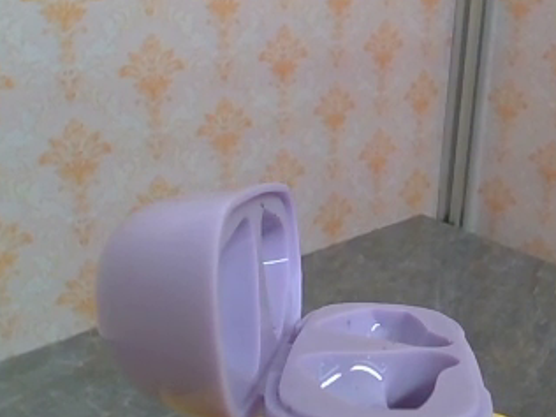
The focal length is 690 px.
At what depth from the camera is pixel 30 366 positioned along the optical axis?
580 millimetres

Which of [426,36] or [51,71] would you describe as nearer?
[51,71]

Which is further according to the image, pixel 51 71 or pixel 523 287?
pixel 523 287

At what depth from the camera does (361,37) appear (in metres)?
0.741

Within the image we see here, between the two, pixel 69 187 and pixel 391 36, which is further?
pixel 391 36

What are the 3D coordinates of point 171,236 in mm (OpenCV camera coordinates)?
(-10, 3, 71)

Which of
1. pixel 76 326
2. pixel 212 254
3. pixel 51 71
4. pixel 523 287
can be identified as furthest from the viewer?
pixel 523 287

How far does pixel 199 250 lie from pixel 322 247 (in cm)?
72.9

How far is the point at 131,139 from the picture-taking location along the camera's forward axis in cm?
60.9

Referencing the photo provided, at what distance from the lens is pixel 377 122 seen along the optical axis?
2.610 feet

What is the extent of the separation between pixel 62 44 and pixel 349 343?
20.53 inches

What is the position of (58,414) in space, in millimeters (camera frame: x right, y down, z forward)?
(-157, 149, 523)

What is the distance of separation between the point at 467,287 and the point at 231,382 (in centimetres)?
66.2

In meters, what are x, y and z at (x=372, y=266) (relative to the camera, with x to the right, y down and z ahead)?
(0.104, 0.063, 0.750)

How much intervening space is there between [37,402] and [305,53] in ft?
1.304

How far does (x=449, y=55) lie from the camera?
83.8 cm

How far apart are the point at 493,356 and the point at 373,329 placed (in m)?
0.540

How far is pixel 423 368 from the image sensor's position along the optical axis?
73 mm

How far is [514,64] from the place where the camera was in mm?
805

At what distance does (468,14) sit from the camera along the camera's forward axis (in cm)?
81.0

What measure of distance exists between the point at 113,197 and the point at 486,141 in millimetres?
481

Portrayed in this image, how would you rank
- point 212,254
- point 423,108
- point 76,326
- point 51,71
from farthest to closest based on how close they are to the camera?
1. point 423,108
2. point 76,326
3. point 51,71
4. point 212,254

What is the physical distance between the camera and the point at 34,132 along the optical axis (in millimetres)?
556
